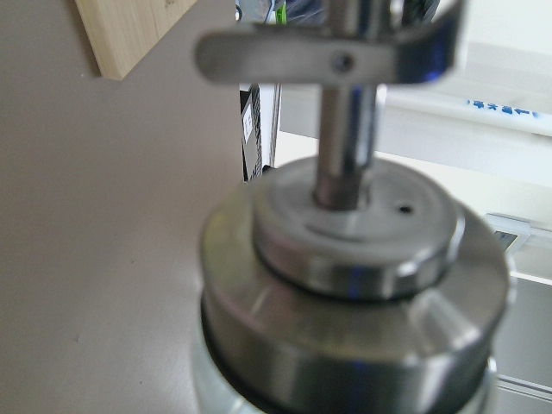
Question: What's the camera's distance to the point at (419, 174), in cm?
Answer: about 13.4 centimeters

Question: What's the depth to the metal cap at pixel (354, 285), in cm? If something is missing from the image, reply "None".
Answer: about 10.2 centimeters

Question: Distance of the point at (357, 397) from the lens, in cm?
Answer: about 10.0 centimeters

